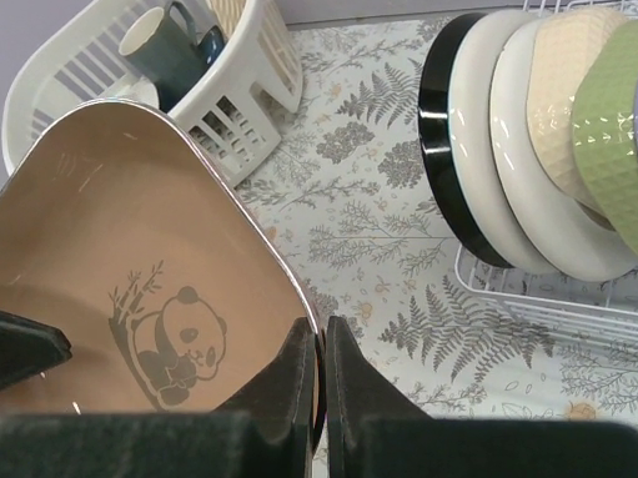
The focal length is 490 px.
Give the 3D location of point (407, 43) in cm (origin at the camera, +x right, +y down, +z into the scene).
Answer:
(11.1, -24.5, 62.4)

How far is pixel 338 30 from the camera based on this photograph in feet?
2.27

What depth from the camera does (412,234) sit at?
20.01 inches

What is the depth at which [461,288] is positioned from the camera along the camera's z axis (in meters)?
0.46

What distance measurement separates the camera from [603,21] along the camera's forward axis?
0.32 m

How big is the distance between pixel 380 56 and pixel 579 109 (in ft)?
1.27

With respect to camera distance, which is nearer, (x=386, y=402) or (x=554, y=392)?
(x=386, y=402)

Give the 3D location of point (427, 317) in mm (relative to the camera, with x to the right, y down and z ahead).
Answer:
(104, 75, 463)

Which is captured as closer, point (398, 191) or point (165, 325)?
point (165, 325)

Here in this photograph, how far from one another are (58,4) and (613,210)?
85.3 cm

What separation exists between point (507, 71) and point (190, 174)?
9.53 inches

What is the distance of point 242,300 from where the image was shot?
0.18 m

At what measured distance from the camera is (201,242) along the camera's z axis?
185 mm

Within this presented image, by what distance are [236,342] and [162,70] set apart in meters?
0.58

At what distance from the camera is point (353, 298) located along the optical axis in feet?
1.66

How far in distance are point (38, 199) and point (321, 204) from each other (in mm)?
410

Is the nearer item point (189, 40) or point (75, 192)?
point (75, 192)

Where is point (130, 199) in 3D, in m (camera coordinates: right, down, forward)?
(-0.073, -0.015, 0.192)

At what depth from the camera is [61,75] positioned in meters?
0.74

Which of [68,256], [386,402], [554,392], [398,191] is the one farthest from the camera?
[398,191]

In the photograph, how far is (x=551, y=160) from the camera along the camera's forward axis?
0.31m

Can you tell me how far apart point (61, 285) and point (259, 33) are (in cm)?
42.4

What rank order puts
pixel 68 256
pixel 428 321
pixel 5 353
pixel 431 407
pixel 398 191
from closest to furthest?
pixel 5 353 < pixel 68 256 < pixel 431 407 < pixel 428 321 < pixel 398 191
